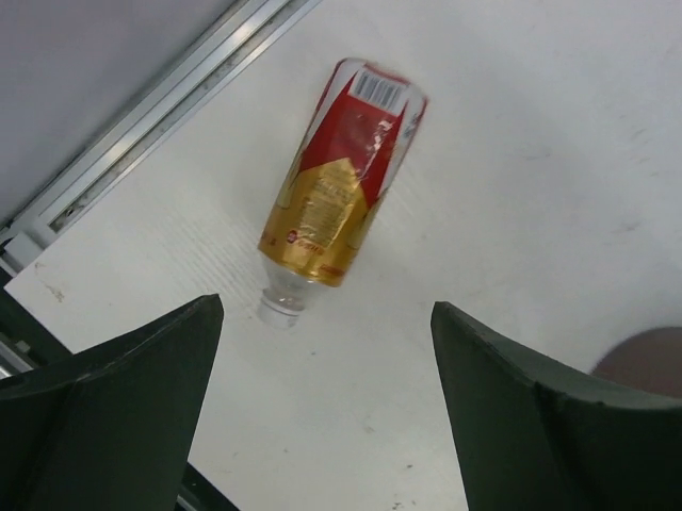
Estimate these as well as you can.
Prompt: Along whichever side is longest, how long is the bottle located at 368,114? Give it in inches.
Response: 7.1 in

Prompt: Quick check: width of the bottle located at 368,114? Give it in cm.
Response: 6.2 cm

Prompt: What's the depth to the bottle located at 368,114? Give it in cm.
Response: 24.9 cm

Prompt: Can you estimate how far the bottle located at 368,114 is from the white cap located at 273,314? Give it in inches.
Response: 5.7 in

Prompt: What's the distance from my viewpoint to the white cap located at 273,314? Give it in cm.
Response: 29.0 cm

